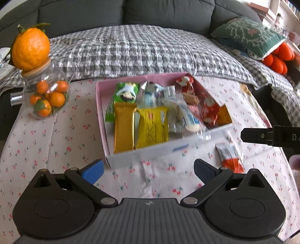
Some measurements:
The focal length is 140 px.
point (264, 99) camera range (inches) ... 20.2
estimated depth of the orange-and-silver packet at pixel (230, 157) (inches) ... 9.4
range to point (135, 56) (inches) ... 14.6
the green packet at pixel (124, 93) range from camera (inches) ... 10.9
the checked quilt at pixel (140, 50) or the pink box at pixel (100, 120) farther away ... checked quilt
